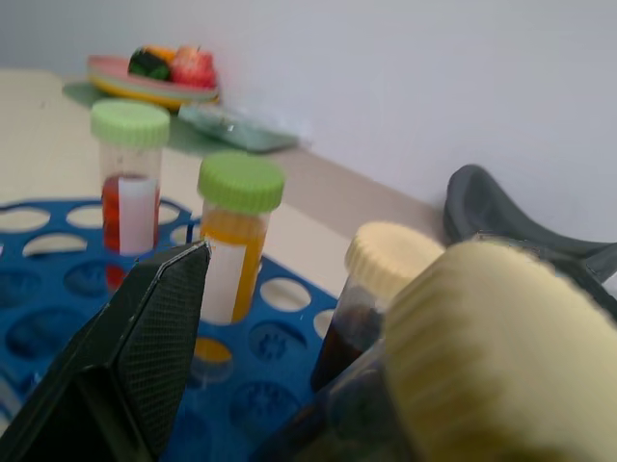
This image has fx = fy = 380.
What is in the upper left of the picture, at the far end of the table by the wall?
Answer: A plate with colorful fruit-like items
I'd like the distance from the camera to the point at (254, 174). (in millimeters) Use a full sentence.
Answer: The image puts the point at (254, 174) at a depth of 155 millimetres.
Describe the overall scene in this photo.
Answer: A close-up view over a pale table shows lidded sample containers, some standing in a blue rack with round holes, with dark gripper parts in the foreground. A cream-lidded container looms large and blurry at the lower right. Behind them are a plate of colorful fruit-like items and a dark grey curved object, against a plain pale wall.
Need the farther of the point at (31, 303) and the point at (597, 441) from the camera. Use a full sentence.
Answer: Out of the point at (31, 303) and the point at (597, 441), the one further from the camera is the point at (31, 303).
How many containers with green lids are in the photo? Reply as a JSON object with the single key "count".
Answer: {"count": 2}
Quick one: depth of the rack at (59, 280) in millimeters? Use a full sentence.
Answer: From the viewpoint of this photo, the rack at (59, 280) is 171 millimetres away.
